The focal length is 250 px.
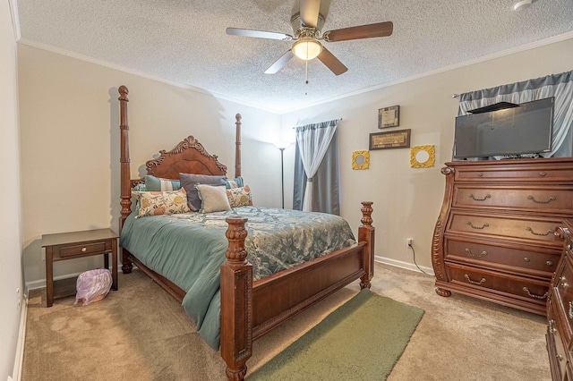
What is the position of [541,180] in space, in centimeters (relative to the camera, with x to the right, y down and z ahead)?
(213, -9, 210)

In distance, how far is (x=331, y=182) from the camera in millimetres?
4164

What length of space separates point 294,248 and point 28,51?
329cm

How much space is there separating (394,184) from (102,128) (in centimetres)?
379

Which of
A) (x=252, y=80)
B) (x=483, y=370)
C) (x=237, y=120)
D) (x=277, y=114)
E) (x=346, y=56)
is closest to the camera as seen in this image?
(x=483, y=370)

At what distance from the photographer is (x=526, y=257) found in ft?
6.96

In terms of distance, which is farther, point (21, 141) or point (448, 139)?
point (448, 139)

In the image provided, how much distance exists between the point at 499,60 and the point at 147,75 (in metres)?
4.17

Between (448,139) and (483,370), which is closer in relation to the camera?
(483,370)

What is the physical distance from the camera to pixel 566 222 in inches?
66.3

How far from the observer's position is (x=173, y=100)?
3.56m

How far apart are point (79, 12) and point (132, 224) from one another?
2.00 meters

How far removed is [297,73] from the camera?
3248mm

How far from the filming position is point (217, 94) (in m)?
4.04

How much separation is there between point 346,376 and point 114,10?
3.18m

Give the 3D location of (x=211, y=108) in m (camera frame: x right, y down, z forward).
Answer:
(-1.19, -1.30, 4.00)

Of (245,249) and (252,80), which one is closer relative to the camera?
(245,249)

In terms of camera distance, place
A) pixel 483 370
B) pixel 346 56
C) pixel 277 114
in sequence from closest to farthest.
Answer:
pixel 483 370, pixel 346 56, pixel 277 114

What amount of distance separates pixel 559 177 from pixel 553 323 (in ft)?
3.77

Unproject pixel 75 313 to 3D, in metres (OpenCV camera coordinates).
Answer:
(-1.81, 1.06, 2.16)

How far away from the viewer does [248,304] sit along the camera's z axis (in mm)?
1488

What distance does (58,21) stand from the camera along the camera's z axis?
2.21 m

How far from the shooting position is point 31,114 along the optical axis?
2.55m
